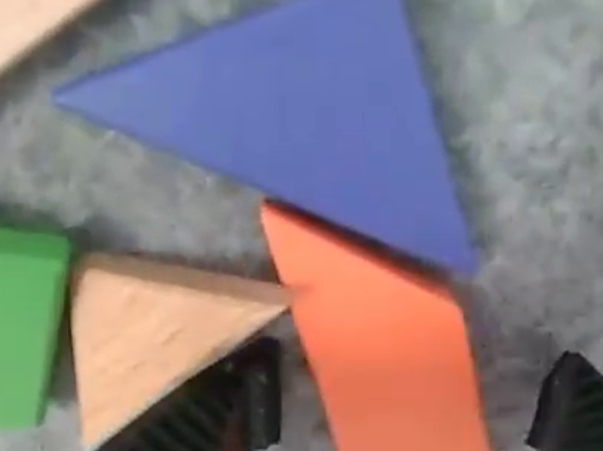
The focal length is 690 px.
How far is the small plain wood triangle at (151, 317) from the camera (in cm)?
10.9
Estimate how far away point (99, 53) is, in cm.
9.7
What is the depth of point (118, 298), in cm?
10.5
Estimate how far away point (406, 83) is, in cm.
9.5
